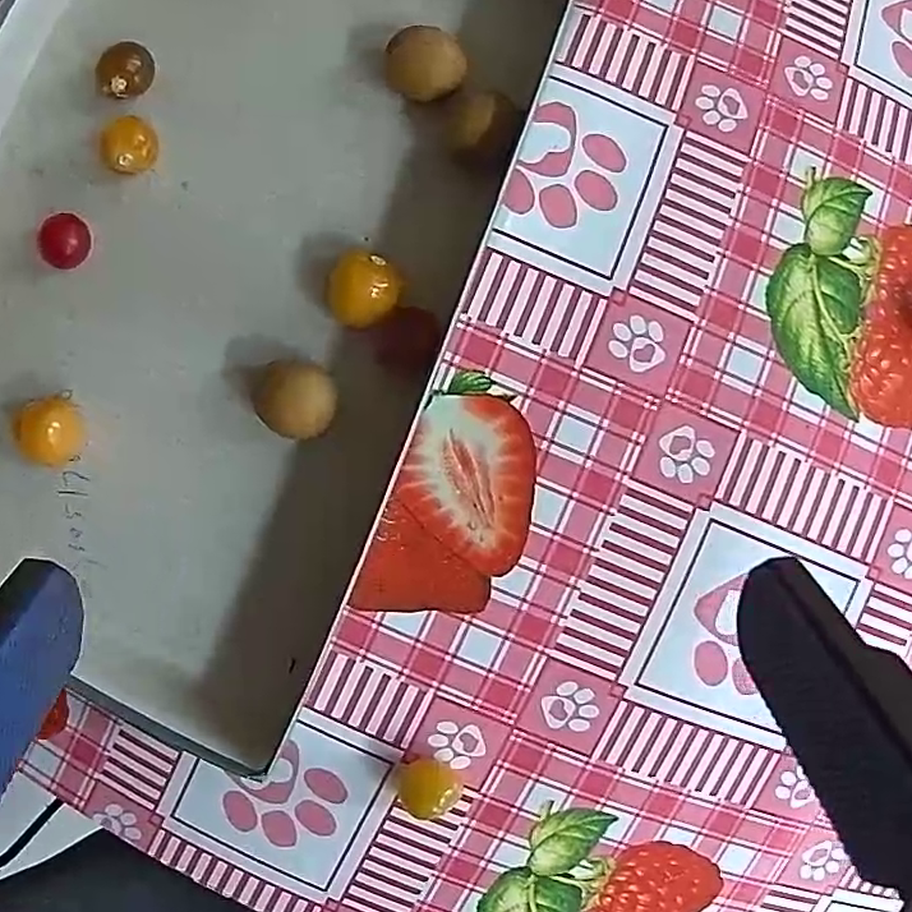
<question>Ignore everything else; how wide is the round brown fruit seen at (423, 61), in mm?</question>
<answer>28</answer>
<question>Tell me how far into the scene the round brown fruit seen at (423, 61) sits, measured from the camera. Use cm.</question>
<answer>25.1</answer>
